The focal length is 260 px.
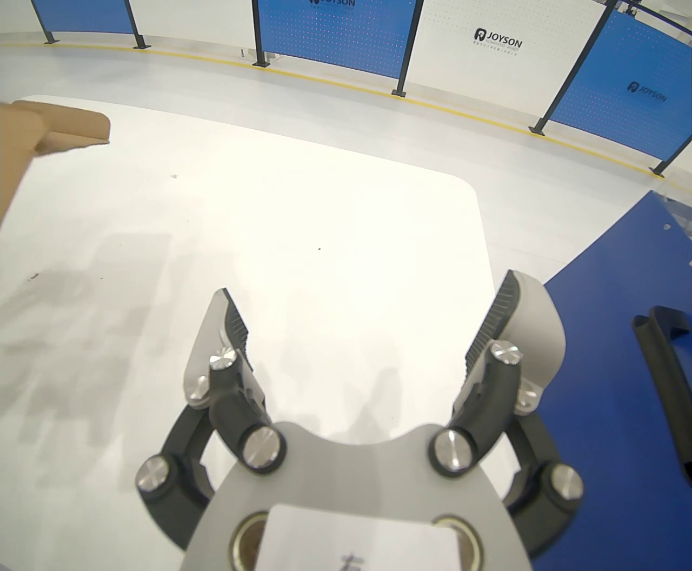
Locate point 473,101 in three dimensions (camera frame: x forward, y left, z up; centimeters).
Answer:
(244.3, -111.5, 166.3)

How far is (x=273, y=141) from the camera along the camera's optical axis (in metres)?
0.463

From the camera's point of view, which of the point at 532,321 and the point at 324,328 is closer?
the point at 532,321

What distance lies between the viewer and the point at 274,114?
6.689 ft

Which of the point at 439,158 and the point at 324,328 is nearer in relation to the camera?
the point at 324,328

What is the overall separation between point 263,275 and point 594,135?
339.1cm

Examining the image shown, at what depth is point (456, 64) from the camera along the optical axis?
2249 mm

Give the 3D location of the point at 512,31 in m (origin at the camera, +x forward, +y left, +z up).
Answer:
(1.944, -1.232, 1.942)

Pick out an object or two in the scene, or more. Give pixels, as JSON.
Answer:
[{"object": "carton", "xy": [55, 126]}]

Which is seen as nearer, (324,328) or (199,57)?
(324,328)

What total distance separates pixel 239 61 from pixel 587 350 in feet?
12.007

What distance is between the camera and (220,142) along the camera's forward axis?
43.9 centimetres

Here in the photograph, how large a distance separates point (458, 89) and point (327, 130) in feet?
4.544

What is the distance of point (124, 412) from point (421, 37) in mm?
3023

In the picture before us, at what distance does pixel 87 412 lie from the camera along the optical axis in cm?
18.9

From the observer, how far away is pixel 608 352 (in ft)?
0.837

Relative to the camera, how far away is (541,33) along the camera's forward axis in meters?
1.893

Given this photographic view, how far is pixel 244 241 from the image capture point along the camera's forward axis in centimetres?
31.9
